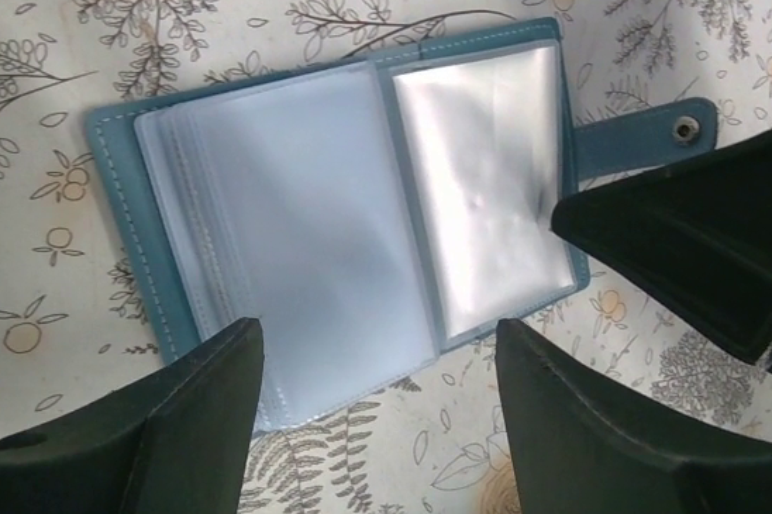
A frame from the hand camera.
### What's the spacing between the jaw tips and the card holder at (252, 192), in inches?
Roughly 2.1 in.

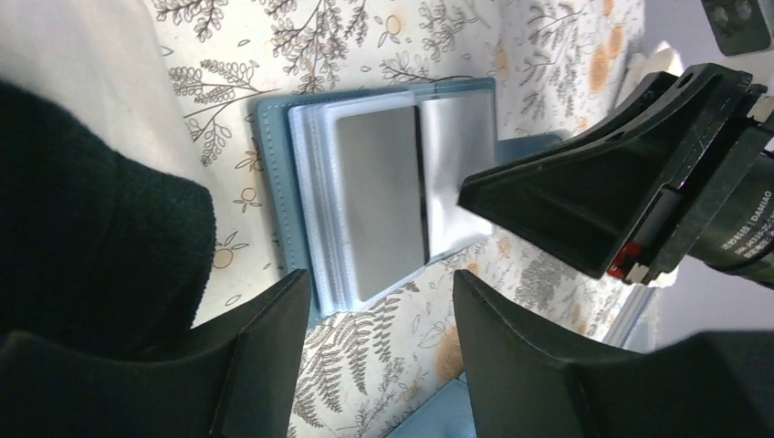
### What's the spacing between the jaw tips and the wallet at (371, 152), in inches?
Roughly 2.4 in.

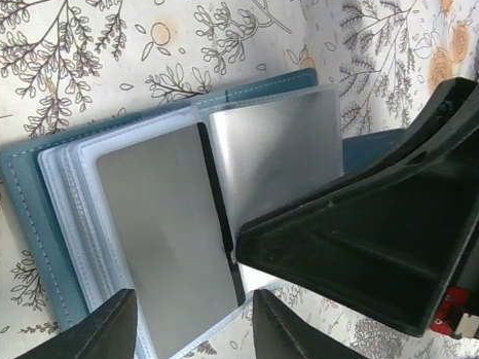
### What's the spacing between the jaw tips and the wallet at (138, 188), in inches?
Roughly 1.8 in.

